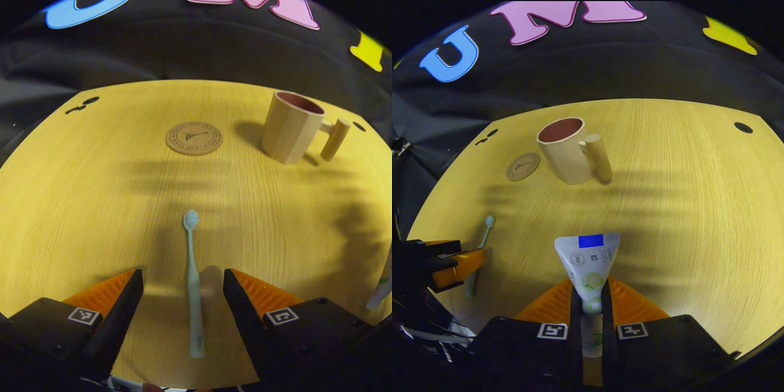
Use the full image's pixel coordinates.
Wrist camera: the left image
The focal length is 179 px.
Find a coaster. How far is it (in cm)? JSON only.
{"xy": [194, 138], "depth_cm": 27.1}
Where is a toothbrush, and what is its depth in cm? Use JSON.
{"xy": [193, 279], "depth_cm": 14.8}
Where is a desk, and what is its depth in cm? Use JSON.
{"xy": [78, 202], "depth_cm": 21.6}
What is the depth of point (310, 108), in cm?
17.5
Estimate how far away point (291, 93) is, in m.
0.18
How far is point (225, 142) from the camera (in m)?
0.27
